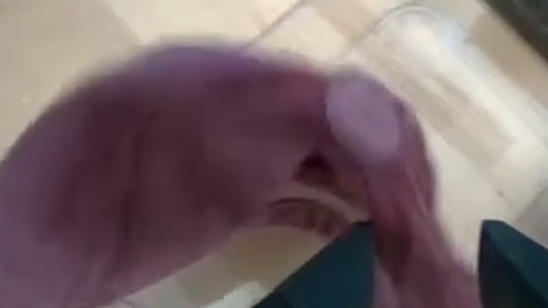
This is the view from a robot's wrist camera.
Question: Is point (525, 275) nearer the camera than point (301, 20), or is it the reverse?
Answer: point (525, 275)

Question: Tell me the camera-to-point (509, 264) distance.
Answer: roughly 8.1 cm

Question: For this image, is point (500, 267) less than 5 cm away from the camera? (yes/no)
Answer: no

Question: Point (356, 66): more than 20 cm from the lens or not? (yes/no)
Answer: yes

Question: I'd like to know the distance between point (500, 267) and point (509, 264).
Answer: roughly 0.5 cm

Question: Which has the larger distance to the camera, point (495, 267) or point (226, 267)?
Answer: point (226, 267)

